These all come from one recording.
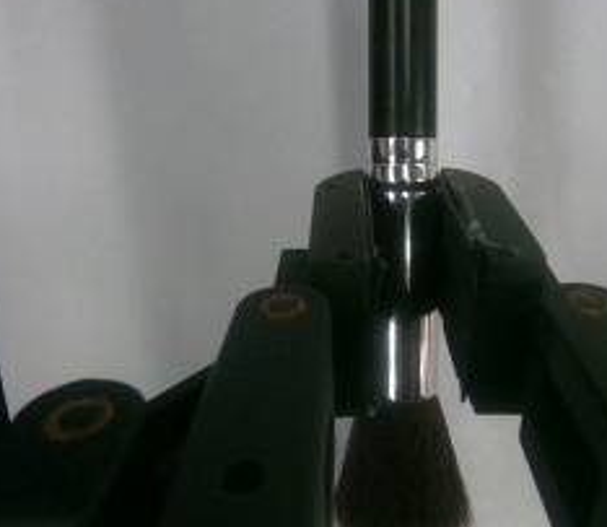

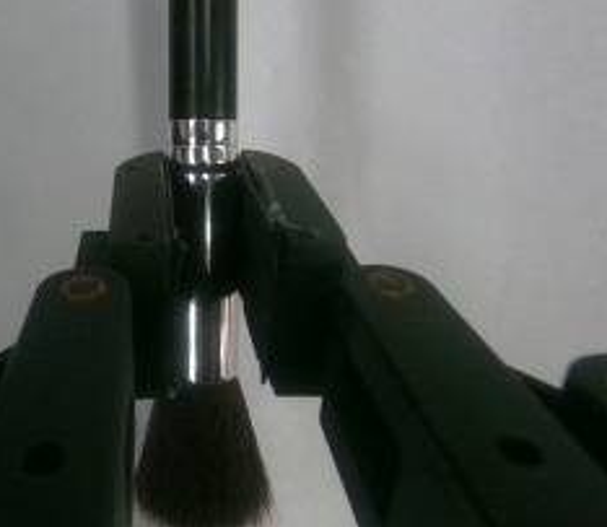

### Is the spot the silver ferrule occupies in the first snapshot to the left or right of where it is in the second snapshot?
right

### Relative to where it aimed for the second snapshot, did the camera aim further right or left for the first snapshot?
left

